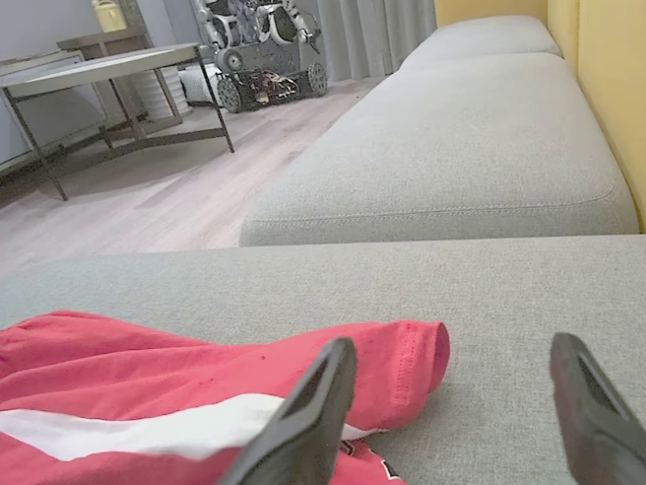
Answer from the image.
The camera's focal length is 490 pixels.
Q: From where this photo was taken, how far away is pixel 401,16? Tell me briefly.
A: 367cm.
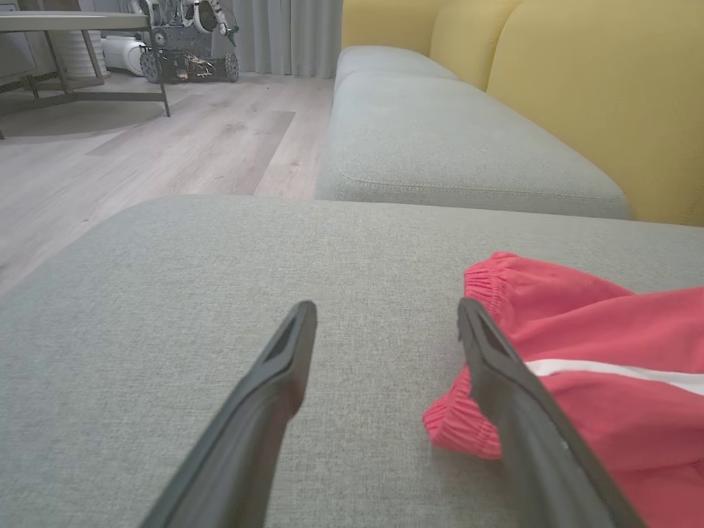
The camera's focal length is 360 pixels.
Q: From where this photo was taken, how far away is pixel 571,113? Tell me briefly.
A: 85cm.
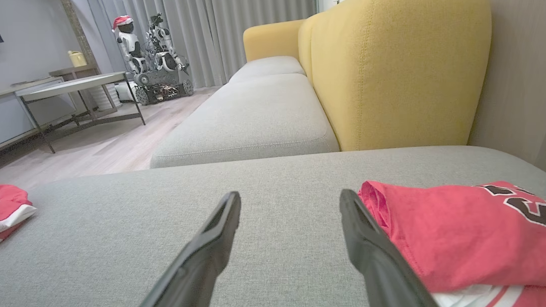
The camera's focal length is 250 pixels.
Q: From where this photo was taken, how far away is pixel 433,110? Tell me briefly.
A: 57cm.
